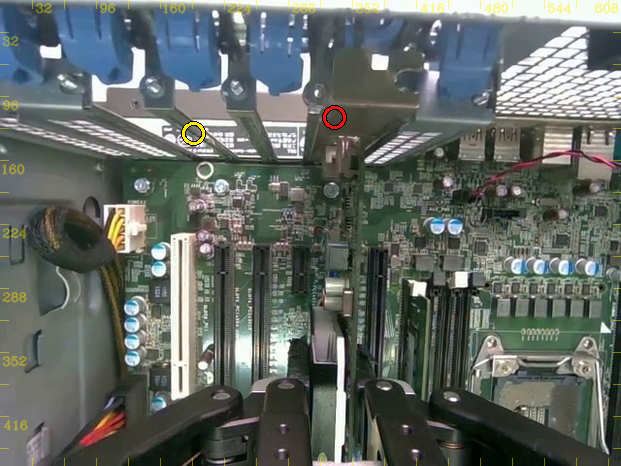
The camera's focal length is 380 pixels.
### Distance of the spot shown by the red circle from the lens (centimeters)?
~10.4cm

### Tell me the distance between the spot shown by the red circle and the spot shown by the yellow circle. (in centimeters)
~5.5cm

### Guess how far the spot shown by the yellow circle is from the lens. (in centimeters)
~13.2cm

